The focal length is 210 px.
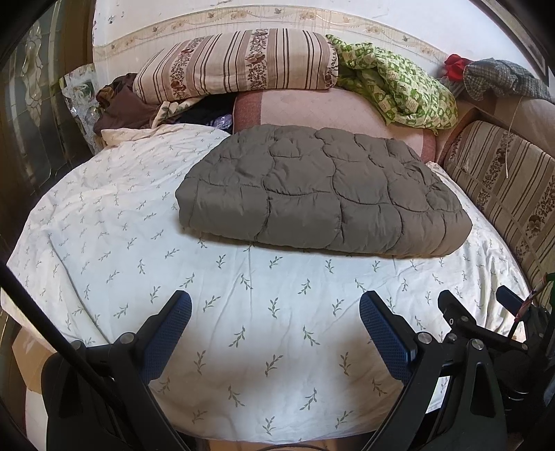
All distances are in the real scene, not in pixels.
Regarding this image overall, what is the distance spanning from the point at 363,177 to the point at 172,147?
0.547 m

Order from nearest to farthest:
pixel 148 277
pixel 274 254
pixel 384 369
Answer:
pixel 384 369, pixel 148 277, pixel 274 254

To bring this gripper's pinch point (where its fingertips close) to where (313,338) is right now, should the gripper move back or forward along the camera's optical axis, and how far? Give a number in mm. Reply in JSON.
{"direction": "forward", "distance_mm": 84}

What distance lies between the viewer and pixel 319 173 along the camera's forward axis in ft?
0.963

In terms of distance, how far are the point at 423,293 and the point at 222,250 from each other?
315 millimetres

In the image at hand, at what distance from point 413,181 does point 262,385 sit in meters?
0.405

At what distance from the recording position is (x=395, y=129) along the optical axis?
2.028 ft

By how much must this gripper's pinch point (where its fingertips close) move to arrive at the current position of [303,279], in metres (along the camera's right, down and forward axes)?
(0.037, 0.028, 0.147)

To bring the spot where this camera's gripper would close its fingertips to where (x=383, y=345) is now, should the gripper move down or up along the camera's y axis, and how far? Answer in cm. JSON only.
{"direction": "down", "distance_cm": 1.8}

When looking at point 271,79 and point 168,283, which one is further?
point 271,79

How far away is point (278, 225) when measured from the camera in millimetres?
272

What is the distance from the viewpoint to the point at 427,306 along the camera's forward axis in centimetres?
24.2

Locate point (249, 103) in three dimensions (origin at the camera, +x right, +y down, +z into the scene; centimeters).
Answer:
(-9.3, -44.2, 63.4)

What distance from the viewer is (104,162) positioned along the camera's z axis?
0.501m

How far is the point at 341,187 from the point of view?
284mm

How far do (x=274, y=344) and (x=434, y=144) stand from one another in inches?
36.76

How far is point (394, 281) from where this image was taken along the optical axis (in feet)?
0.912

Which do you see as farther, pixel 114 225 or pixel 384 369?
pixel 114 225

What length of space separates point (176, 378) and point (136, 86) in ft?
2.978

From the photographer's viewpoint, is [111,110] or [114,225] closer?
[114,225]

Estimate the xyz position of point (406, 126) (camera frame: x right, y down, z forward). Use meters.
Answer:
(0.482, -0.389, 0.611)

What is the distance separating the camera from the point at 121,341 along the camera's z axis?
6.1cm

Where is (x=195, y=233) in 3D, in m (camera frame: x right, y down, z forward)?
(-0.129, 0.003, 0.327)

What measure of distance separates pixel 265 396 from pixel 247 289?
5.21 inches

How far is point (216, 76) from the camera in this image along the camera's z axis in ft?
1.828

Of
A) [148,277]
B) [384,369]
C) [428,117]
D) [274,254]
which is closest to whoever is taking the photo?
[384,369]

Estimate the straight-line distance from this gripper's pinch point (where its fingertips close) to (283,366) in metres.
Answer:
0.121
